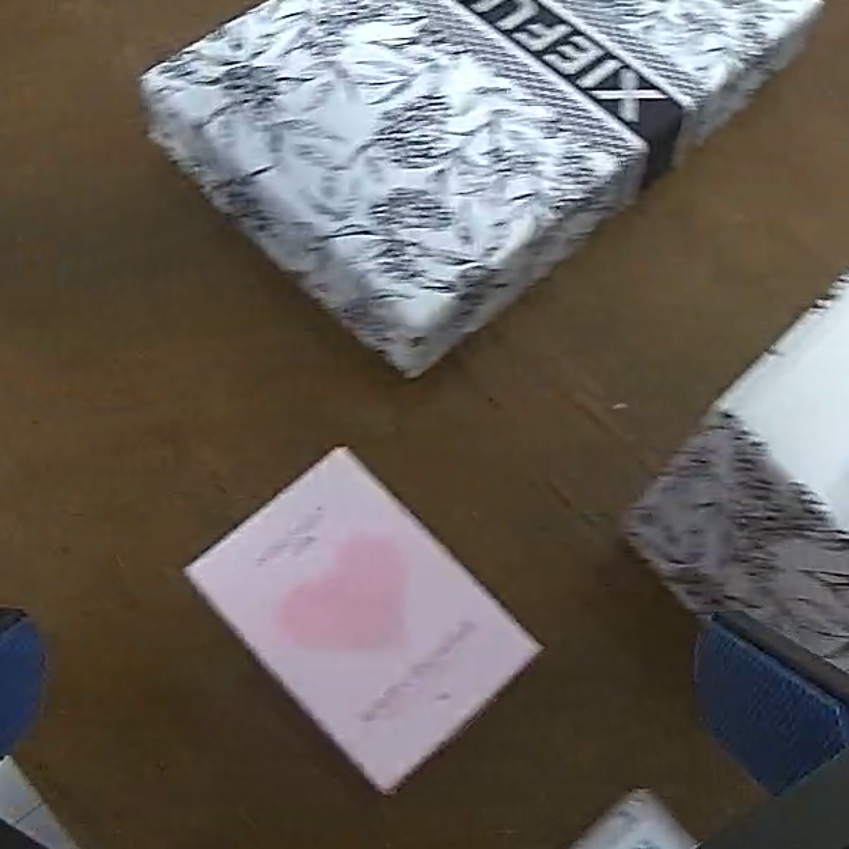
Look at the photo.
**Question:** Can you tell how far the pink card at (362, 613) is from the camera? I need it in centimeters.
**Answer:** 30.7 cm.

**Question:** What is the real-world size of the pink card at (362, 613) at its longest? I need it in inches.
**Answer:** 3.7 in.

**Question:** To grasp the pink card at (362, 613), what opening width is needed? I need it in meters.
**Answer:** 0.067 m.

